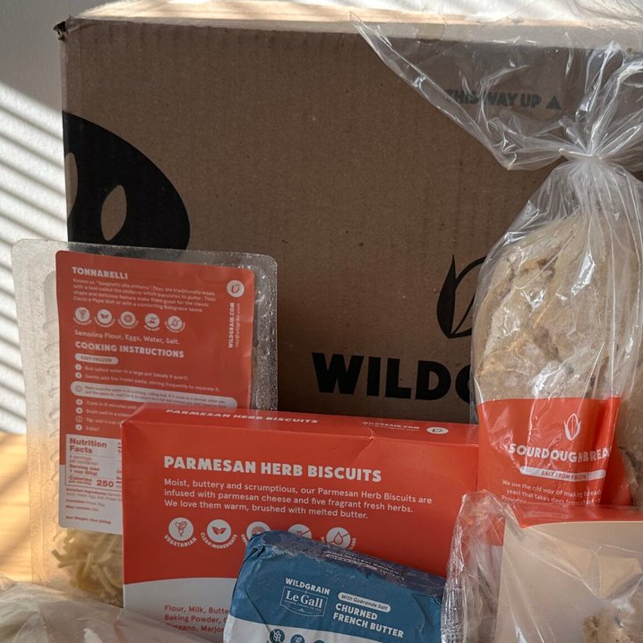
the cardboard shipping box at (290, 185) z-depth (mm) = 782
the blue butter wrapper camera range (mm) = 678
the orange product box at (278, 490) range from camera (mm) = 722
